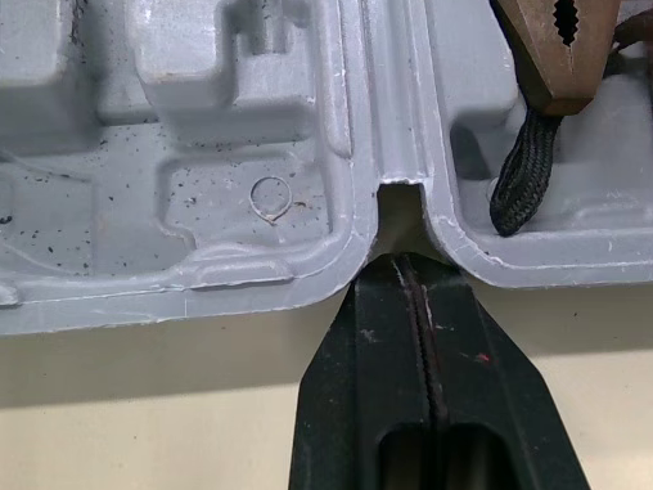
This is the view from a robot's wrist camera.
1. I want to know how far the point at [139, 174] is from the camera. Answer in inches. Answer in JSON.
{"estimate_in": 3.6}
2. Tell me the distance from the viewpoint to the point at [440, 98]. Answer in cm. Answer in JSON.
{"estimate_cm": 8.3}
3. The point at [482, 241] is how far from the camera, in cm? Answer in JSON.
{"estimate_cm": 7.7}
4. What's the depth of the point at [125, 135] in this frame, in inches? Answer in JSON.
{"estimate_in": 3.6}
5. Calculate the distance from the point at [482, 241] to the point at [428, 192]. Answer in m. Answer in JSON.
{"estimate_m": 0.011}
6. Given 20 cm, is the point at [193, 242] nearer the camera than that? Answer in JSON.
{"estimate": true}
